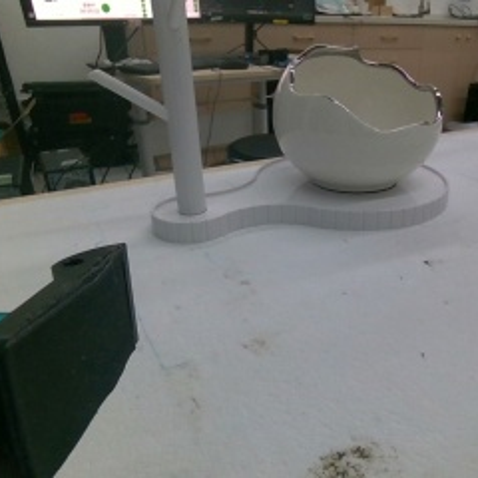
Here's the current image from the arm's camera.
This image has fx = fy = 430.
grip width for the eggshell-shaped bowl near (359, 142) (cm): 12
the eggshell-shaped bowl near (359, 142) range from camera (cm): 30
